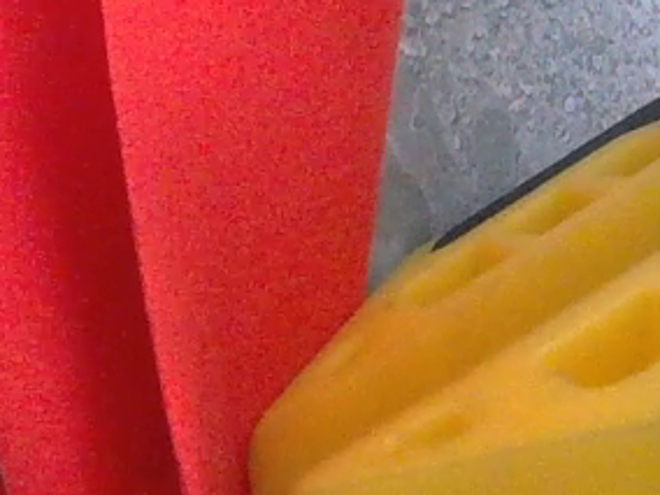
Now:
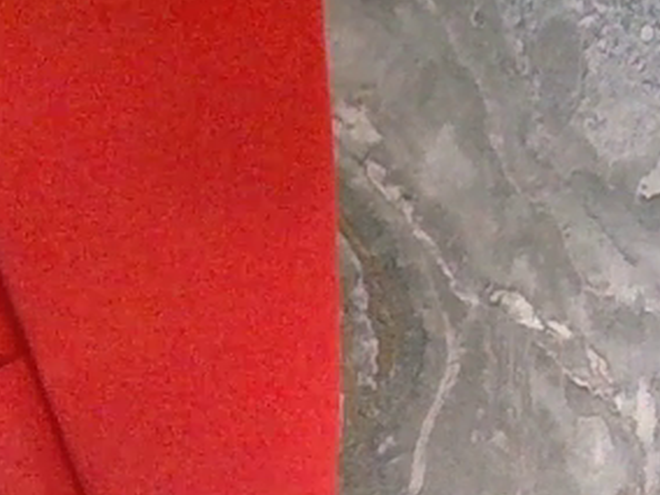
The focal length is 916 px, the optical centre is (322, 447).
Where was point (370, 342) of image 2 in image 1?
hidden
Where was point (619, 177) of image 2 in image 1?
hidden
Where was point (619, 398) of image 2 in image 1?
hidden
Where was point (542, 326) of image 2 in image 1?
hidden
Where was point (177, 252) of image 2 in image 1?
moved
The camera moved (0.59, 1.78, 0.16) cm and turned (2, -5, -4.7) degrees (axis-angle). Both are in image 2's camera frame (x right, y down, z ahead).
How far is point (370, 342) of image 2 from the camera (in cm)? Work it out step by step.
Match in image 1: hidden, so can't triangulate
Estimated depth ≈ 10.1 cm
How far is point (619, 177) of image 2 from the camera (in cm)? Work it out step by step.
Match in image 1: hidden, so can't triangulate
Estimated depth ≈ 13.2 cm
